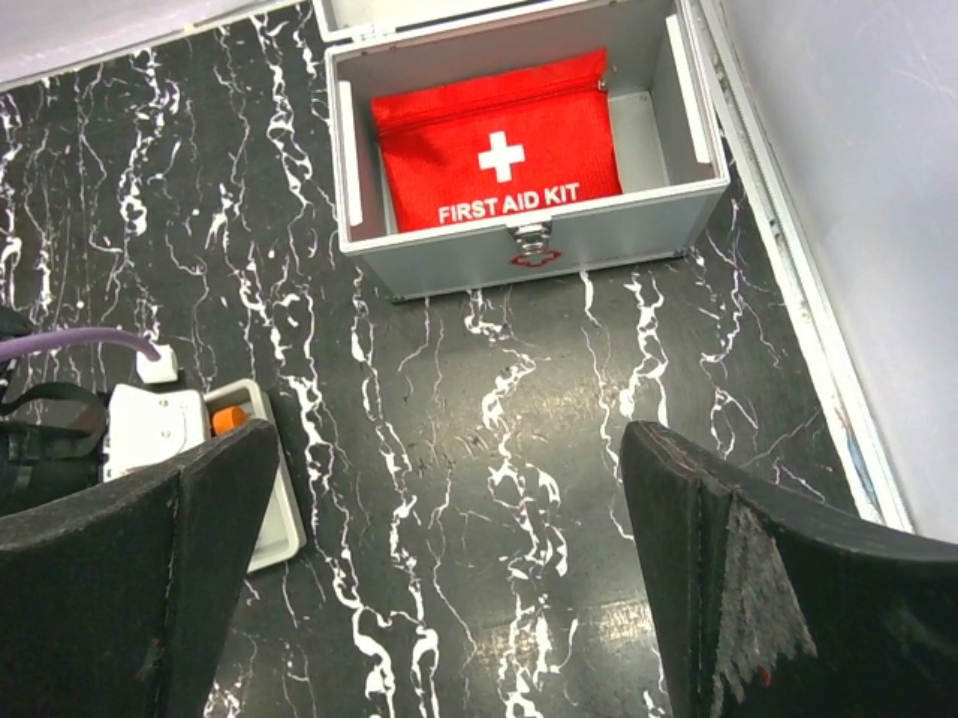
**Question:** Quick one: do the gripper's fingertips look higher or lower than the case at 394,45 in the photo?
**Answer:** In the photo, the gripper's fingertips appear lower than the case at 394,45.

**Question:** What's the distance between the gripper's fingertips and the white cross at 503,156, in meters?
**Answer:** 0.359 m in a straight line.

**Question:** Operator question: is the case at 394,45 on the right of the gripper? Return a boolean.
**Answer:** false

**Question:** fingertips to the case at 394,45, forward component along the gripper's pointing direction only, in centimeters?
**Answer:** Roughly 36.2 cm.

